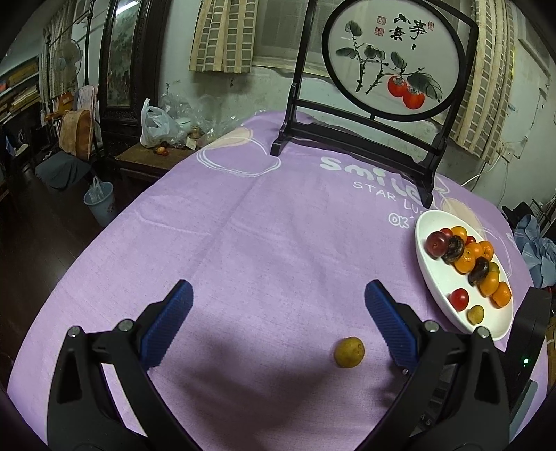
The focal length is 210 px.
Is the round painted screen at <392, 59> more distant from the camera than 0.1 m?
yes
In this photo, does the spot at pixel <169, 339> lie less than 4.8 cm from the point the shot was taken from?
no
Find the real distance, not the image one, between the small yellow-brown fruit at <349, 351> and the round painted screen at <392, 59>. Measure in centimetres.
46.6 cm
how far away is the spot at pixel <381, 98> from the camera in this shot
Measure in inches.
13.3 in
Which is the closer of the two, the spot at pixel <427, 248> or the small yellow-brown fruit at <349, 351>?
the small yellow-brown fruit at <349, 351>
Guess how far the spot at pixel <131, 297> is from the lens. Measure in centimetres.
15.9 cm
